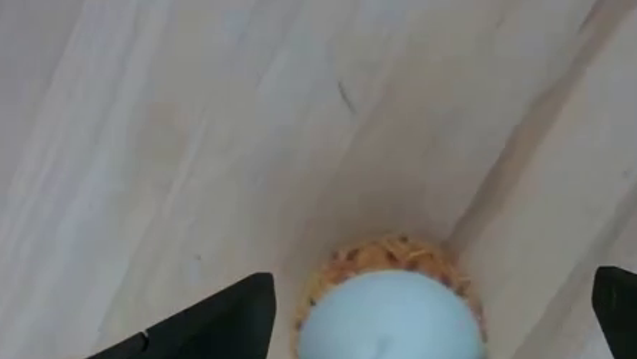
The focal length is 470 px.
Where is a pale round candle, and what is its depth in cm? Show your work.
Pixel: (389, 338)
Edges: (299, 350), (482, 350)
Size in pixels = 482 - 299 = 183 px
Real size ~ 5.6 cm
Distance = focal length * real size / size in pixels = 470 * 5.6 / 183 = 14.4 cm
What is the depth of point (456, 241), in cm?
16.7
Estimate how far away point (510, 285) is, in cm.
17.2
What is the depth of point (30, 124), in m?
0.153
